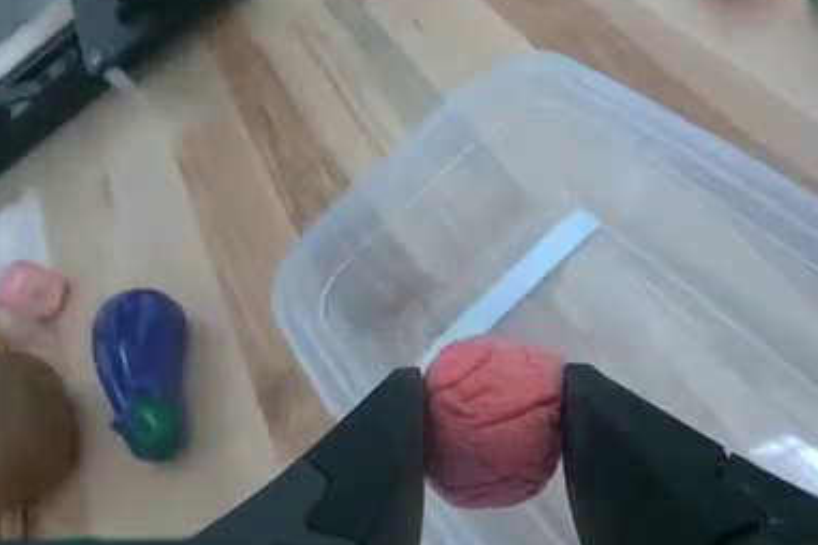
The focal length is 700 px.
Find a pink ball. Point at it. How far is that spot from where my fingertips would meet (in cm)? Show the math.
Where the fingertips would meet: pixel (494, 391), depth ≈ 10.9 cm
Pink ball: pixel (492, 419), depth ≈ 9.8 cm
Forward = object depth − fingertip depth = 9.8 − 10.9 = -1.1 cm
Right of the fingertips ≈ -0.1 cm
Down from the fingertips ≈ 0.2 cm
Distance = √(forward² + right² + down²) = √((-1.1)² + (-0.1)² + 0.2²) = 1.1 cm
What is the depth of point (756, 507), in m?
0.062
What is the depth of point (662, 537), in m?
0.069
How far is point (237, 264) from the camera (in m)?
0.316
